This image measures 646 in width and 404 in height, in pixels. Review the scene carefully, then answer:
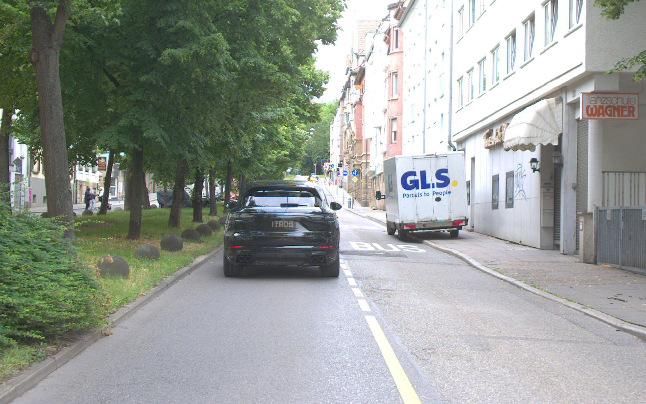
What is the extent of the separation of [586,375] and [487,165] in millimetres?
31730

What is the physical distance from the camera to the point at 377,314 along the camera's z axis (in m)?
14.5

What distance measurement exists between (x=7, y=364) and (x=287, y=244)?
32.8ft

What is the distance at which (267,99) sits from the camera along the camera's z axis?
3011cm

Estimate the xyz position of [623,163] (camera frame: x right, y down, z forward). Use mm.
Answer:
(7230, -806, 27488)

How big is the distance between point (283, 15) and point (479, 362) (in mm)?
17279

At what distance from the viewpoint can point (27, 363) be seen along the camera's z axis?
877 centimetres

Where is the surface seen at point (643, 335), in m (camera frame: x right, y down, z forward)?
(3.65, 1.54, 13.04)

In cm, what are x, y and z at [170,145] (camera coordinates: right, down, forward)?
(-311, -108, 2381)

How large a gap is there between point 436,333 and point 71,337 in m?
4.39

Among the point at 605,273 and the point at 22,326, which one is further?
the point at 605,273

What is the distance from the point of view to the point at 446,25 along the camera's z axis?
57743 millimetres

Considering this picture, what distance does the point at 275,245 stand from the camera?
18.5 metres

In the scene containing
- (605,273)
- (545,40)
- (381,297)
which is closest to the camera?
(381,297)

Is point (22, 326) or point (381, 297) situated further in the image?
point (381, 297)

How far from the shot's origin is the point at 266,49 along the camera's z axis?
27448mm

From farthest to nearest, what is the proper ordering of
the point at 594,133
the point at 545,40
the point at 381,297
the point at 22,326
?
1. the point at 545,40
2. the point at 594,133
3. the point at 381,297
4. the point at 22,326

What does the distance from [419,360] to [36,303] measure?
3409mm

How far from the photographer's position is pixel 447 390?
889cm

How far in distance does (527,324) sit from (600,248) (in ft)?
39.0

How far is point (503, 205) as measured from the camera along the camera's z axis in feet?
125

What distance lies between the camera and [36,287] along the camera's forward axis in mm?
9526

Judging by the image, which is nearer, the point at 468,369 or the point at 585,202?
the point at 468,369
